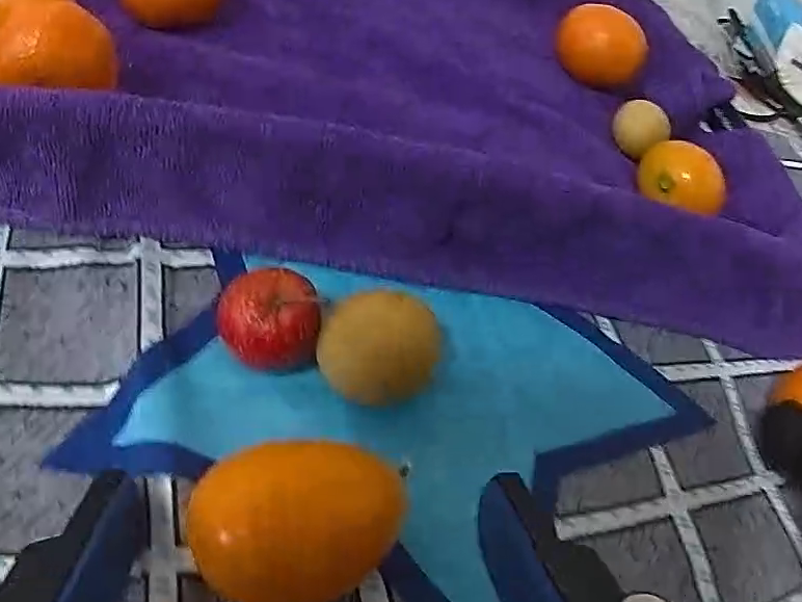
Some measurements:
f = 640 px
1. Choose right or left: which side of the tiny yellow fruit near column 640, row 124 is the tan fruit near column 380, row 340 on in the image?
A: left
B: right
A
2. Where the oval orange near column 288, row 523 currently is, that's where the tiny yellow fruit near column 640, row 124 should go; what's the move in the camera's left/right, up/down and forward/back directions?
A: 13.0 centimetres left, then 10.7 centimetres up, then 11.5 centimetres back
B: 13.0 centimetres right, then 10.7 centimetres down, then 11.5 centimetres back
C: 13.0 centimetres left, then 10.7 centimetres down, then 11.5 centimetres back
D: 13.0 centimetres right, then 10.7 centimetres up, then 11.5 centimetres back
C
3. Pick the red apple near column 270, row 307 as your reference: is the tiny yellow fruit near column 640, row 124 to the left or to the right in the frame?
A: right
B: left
A
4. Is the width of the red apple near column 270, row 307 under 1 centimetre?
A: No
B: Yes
A
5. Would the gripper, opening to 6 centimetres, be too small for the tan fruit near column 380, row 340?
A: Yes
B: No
B
